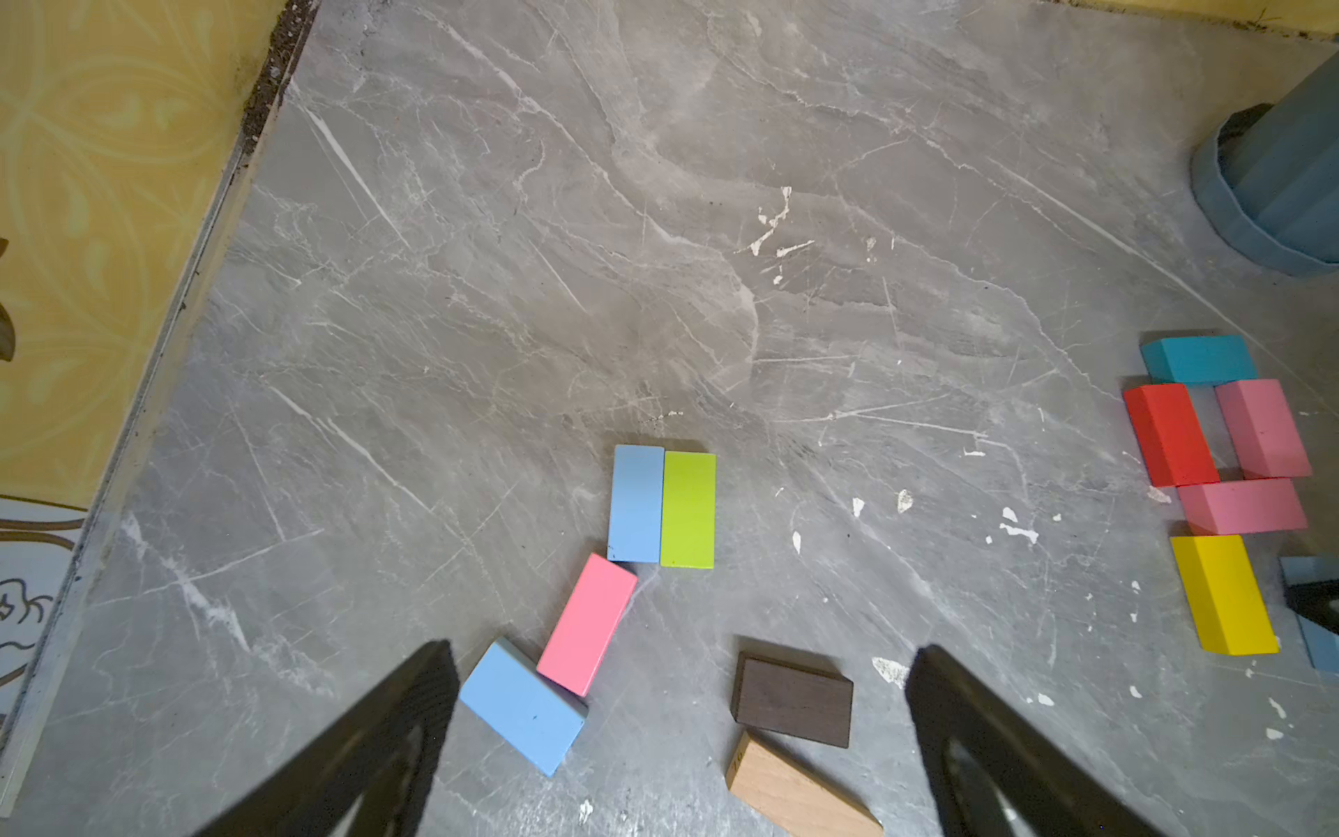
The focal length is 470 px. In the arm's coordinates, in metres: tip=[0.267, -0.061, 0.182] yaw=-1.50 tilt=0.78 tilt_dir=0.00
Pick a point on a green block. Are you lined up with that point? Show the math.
Green block: pixel (687, 508)
Going straight down, the gripper lands at: (651, 600)
Gap right in the image ≈ 0.019 m
Gap up in the image ≈ 0.047 m
Image right, in the arm's axes = (cos(yaw), sin(yaw)) = (cos(-1.50), sin(-1.50)) = (0.071, -0.997)
Image up, in the arm's axes = (-sin(yaw), cos(yaw)) = (0.997, 0.071)
Move = gap right · image right + gap up · image up = 0.019 · (0.071, -0.997) + 0.047 · (0.997, 0.071) = (0.048, -0.016) m
Goal = tip + move = (0.267, -0.061) + (0.048, -0.016) = (0.315, -0.077) m
Distance to move = √(0.048² + (-0.016)²) = 0.051 m
Lined up (within 0.02 m)? 0.051 ≥ 0.02, so no
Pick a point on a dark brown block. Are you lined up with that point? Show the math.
Dark brown block: pixel (792, 702)
Going straight down, the gripper lands at: (651, 600)
Gap right in the image ≈ 0.073 m
Gap up in the image ≈ -0.045 m
Image right, in the arm's axes = (cos(yaw), sin(yaw)) = (cos(-1.50), sin(-1.50)) = (0.071, -0.997)
Image up, in the arm's axes = (-sin(yaw), cos(yaw)) = (0.997, 0.071)
Move = gap right · image right + gap up · image up = 0.073 · (0.071, -0.997) + (-0.045) · (0.997, 0.071) = (-0.040, -0.076) m
Goal = tip + move = (0.267, -0.061) + (-0.040, -0.076) = (0.227, -0.137) m
Distance to move = √((-0.040)² + (-0.076)²) = 0.086 m
Lined up (within 0.02 m)? 0.086 ≥ 0.02, so no
